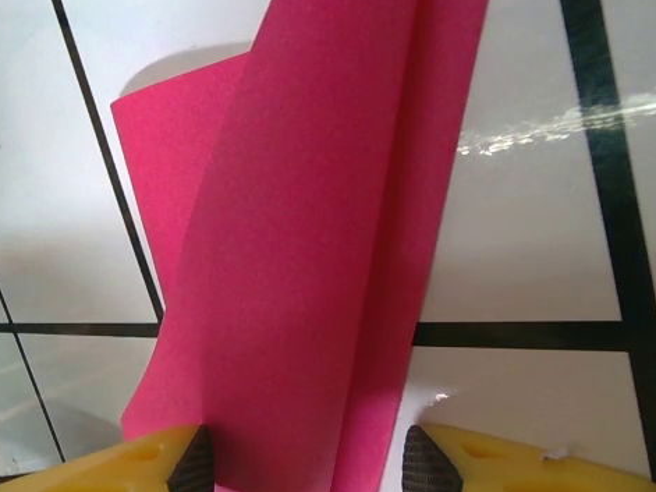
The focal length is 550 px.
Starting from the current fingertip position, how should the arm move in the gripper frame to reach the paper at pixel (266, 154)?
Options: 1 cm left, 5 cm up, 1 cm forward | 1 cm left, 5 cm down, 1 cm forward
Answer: 1 cm left, 5 cm up, 1 cm forward
